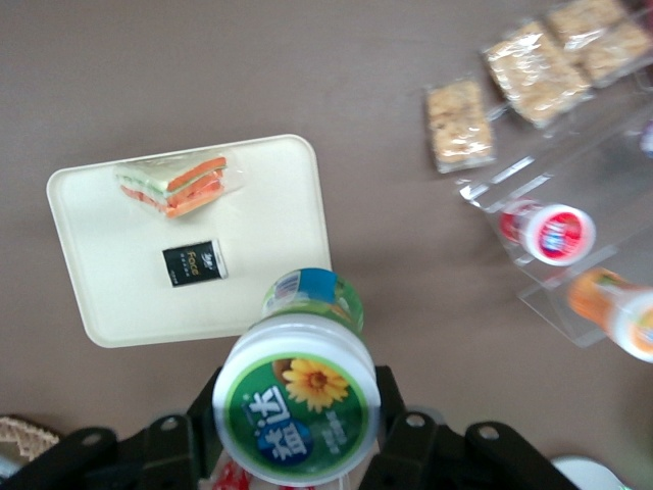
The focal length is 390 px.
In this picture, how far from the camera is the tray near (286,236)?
approximately 0.541 m

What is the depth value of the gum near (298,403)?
approximately 0.122 m

